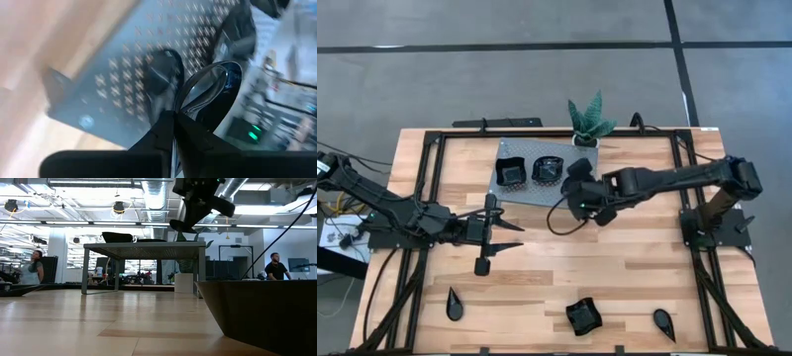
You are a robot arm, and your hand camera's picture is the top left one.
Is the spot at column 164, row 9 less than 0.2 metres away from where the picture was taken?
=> Yes.
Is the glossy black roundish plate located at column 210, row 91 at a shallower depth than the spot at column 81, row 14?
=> Yes.
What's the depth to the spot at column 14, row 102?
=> 20 centimetres.
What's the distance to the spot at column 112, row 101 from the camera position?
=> 13 centimetres.
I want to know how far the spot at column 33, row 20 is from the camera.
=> 19 centimetres.
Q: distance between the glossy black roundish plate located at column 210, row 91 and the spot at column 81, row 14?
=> 20 centimetres.
